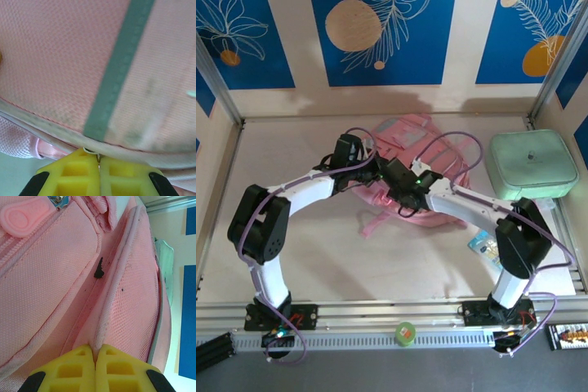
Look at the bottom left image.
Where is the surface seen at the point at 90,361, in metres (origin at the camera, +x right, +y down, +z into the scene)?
(-0.003, 0.030, 0.071)

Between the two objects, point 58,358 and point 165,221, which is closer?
point 58,358

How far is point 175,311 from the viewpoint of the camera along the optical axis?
619mm

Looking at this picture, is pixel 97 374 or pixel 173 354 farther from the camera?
pixel 173 354

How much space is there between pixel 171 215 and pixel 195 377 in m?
0.609

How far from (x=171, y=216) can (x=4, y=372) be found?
709 mm

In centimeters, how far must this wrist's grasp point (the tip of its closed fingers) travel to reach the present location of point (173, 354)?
64.1

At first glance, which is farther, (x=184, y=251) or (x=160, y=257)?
(x=184, y=251)

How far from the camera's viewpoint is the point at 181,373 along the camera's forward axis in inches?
24.30

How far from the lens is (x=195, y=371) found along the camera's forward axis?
0.595m

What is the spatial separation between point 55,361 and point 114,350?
0.030 m

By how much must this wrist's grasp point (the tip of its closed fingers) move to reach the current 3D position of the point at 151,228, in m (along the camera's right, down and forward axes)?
(0.219, -0.298, 0.554)

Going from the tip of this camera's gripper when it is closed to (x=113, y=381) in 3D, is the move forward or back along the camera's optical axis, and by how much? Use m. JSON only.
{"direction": "back", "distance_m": 0.035}

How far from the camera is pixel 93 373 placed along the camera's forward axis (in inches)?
2.46

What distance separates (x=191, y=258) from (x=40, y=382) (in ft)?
2.161

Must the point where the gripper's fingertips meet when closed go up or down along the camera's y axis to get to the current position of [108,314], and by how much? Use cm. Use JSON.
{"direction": "up", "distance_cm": 2.4}

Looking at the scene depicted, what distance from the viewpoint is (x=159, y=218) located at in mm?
632

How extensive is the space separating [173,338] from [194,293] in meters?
0.188

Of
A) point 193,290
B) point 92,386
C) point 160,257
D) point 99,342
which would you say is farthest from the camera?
point 193,290

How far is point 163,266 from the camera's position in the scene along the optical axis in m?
0.457

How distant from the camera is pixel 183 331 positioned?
607 mm

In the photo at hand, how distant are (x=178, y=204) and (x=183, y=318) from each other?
1.372ft

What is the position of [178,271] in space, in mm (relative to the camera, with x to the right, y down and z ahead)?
(302, -84, 608)

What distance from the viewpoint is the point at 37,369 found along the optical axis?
0.213ft

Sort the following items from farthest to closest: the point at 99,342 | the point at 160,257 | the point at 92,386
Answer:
1. the point at 160,257
2. the point at 99,342
3. the point at 92,386

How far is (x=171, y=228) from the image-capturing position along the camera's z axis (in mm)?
612

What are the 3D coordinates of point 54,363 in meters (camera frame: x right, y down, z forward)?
(-0.019, 0.030, 0.069)
